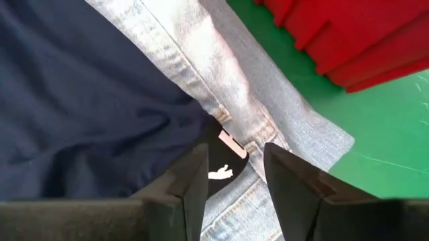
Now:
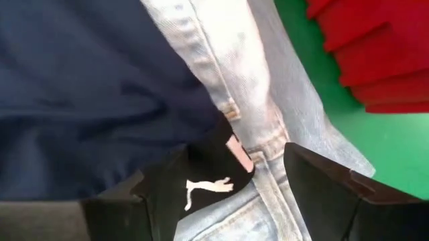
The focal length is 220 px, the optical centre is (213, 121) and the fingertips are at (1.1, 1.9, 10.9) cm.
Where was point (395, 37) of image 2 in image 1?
[339, 29]
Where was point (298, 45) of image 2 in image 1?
[273, 50]
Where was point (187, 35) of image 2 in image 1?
[177, 65]
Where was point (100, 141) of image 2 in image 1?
[128, 156]
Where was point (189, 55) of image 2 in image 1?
[181, 80]
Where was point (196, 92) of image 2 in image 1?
[190, 105]
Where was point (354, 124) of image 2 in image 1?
[338, 104]
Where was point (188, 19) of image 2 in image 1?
[175, 54]
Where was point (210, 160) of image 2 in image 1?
[211, 154]
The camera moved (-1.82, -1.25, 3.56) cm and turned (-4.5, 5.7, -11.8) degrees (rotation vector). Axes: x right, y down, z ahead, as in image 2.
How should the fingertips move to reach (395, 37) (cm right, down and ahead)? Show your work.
Match in image 1: (339, 29)
Lens distortion: small
Corrected for the turn = (339, 29) rotated by (4.5, -5.7, 11.8) degrees = (332, 39)
Parallax in x = 332 - 395 = -63 px
Pixels from centre = 332 - 213 = 119 px
Depth = (focal length * move right - pixels from centre * move ahead) / parallax = (220 * (-1.82) - 119 * 3.56) / (-63) = (-400.4 - 423.64) / (-63) = -824.04 / (-63) = 13.1 cm
Right of the camera ~ 11.0 cm
Down from the camera ~ -5.1 cm
From the fingertips = (right, down, depth) - fingertips = (11.0, -5.1, 13.1) - (1.1, 1.9, 10.9) = (9.9, -7.0, 2.2) cm
Between the fingers? no
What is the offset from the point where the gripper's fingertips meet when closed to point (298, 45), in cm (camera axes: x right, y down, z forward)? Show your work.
Match in image 1: (273, 50)
Lens distortion: small
Corrected for the turn = (273, 50) rotated by (4.5, -5.7, 11.8) degrees = (266, 44)
Parallax in x = 266 - 298 = -32 px
Pixels from centre = 266 - 213 = 53 px
Depth = (focal length * move right - pixels from centre * move ahead) / parallax = (220 * (-1.82) - 53 * 3.56) / (-32) = (-400.4 - 188.68) / (-32) = -589.08 / (-32) = 18.4 cm
Right of the camera = (x - centre x) * depth / focal length = (298 - 213) * 18.4 / 220 = 7.1 cm
Down from the camera = (y - centre y) * depth / focal length = (45 - 121) * 18.4 / 220 = -6.4 cm
From the fingertips = (right, down, depth) - fingertips = (7.1, -6.4, 18.4) - (1.1, 1.9, 10.9) = (6.0, -8.3, 7.5) cm
Between the fingers? no
